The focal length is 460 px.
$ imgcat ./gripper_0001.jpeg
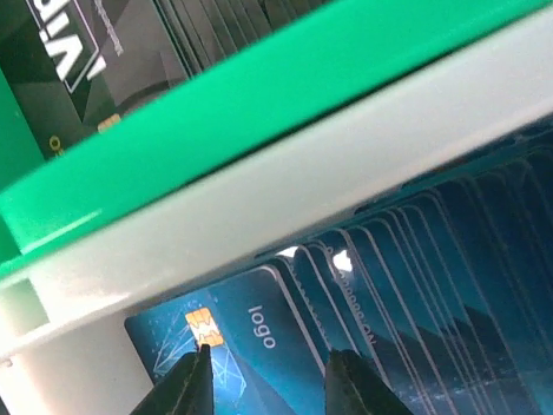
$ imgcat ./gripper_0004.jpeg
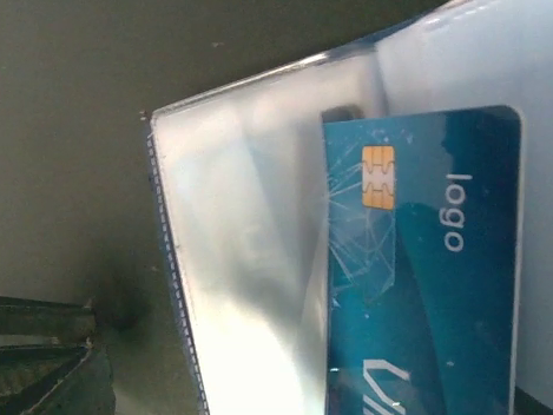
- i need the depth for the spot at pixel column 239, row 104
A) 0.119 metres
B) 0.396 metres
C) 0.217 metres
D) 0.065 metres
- A) 0.119 metres
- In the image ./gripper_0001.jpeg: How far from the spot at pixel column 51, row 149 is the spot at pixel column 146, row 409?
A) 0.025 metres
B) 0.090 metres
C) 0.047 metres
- B) 0.090 metres
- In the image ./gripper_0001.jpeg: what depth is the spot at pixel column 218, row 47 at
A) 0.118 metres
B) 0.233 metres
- A) 0.118 metres
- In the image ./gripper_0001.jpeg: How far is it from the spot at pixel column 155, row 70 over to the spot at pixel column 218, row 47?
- 0.018 metres.
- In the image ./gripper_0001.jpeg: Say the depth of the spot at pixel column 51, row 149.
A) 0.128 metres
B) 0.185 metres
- A) 0.128 metres
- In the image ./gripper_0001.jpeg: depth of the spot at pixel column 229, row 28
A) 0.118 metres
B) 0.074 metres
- A) 0.118 metres
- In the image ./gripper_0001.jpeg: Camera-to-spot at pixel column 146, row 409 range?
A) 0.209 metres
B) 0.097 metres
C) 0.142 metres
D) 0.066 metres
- D) 0.066 metres
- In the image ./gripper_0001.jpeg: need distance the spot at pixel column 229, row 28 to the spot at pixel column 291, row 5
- 0.017 metres.
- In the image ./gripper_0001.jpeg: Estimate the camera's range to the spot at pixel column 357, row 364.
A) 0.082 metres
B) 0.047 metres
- A) 0.082 metres
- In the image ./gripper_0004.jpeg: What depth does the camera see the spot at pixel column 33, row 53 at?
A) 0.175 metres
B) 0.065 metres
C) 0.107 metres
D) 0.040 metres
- A) 0.175 metres
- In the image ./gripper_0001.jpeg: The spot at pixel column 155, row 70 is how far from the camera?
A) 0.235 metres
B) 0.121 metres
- B) 0.121 metres
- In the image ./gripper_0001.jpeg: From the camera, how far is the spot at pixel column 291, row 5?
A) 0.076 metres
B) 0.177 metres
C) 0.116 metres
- C) 0.116 metres
